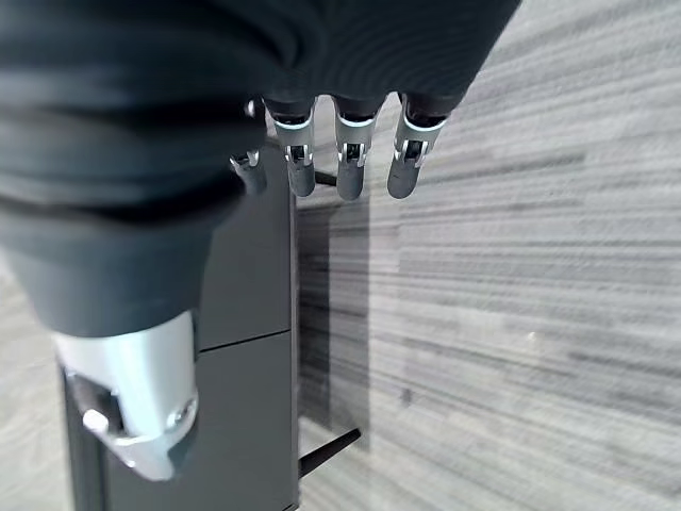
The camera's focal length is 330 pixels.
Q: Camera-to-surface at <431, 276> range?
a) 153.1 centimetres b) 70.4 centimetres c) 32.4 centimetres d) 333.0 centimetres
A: b
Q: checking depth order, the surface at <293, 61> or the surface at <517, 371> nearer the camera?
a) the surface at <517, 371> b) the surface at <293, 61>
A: b
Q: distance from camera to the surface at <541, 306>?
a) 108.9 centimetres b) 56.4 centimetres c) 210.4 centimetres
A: b
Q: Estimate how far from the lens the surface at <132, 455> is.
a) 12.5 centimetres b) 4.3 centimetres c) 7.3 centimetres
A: c
